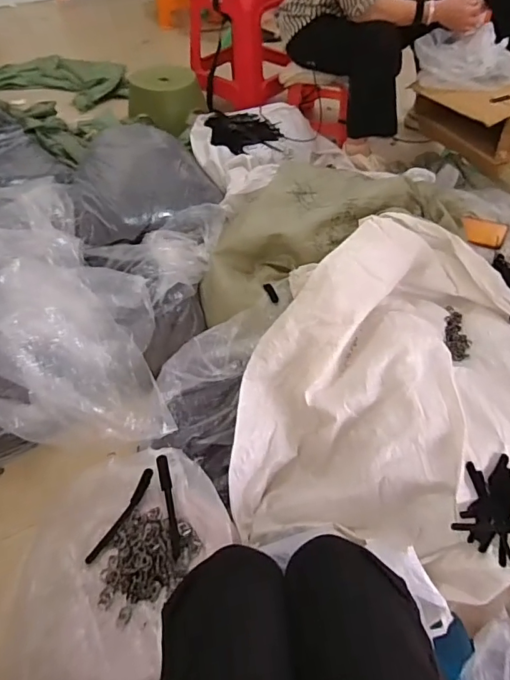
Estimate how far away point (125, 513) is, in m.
0.73
